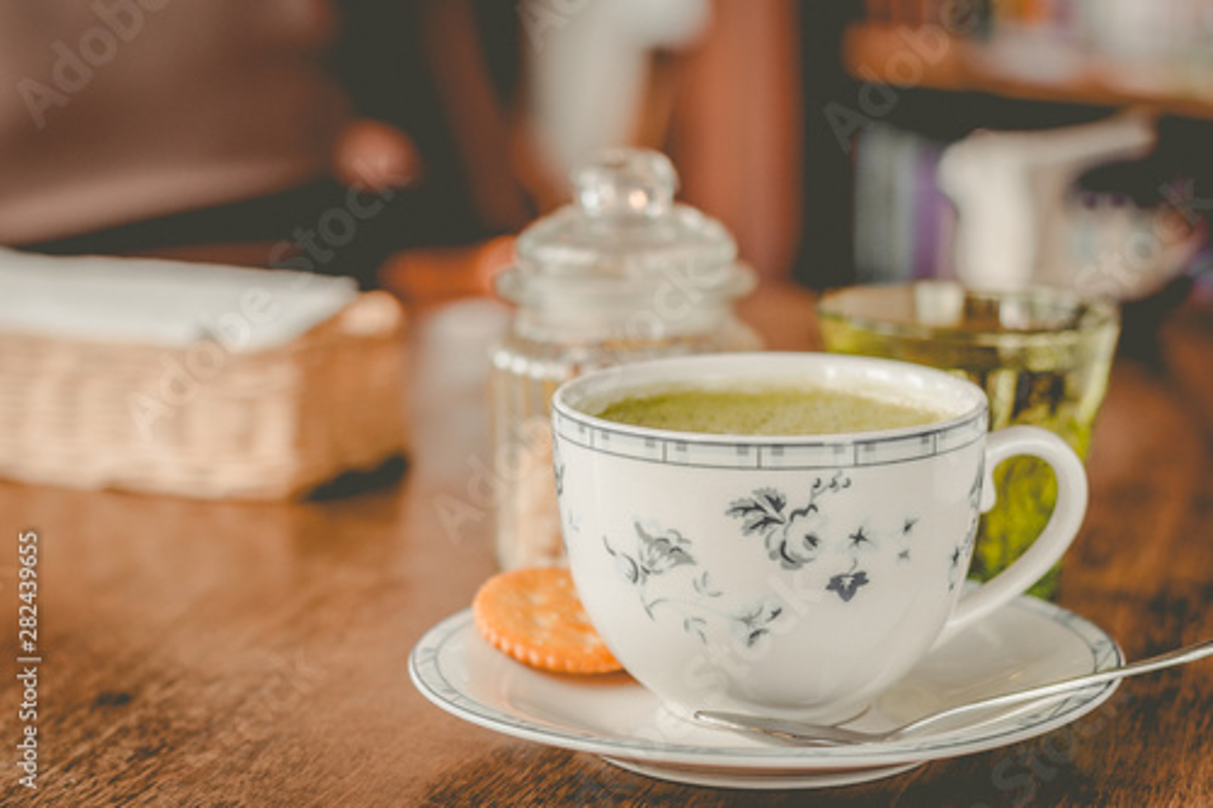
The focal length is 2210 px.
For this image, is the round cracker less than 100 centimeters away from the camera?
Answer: Yes
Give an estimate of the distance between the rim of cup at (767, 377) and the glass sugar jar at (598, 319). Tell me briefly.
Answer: roughly 10.0 centimeters
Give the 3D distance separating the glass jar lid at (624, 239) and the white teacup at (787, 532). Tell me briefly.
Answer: Roughly 18.1 centimeters in a straight line.
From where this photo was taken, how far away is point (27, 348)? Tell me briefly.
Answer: Estimated at 67.7 centimeters.
